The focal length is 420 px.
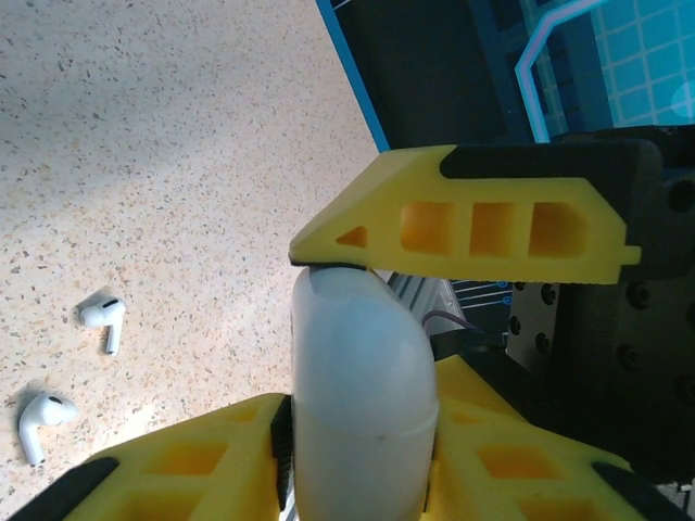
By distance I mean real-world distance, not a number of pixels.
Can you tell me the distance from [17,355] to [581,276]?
248 millimetres

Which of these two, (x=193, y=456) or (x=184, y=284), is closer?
(x=193, y=456)

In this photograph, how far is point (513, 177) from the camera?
7.7 centimetres

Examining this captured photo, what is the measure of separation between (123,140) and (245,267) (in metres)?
0.129

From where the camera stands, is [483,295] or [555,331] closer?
[555,331]

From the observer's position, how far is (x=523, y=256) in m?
0.080

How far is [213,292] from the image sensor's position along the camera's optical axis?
31.6cm

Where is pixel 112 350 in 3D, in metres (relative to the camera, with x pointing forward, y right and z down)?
(0.239, -0.134, 0.051)

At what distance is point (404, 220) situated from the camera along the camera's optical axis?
9.0 centimetres

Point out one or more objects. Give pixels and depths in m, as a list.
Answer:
- white charging case (364,402): 0.057 m

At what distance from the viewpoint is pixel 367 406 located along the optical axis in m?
0.057

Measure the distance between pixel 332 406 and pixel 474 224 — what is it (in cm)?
4.9

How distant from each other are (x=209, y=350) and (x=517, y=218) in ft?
0.884

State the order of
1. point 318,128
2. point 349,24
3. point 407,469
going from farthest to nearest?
point 349,24 > point 318,128 > point 407,469

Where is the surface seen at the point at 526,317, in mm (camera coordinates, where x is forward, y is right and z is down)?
(139, 59, 19)

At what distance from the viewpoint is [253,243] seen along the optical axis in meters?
0.363

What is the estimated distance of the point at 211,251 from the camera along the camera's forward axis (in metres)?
0.323

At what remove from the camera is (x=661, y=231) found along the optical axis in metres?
0.077
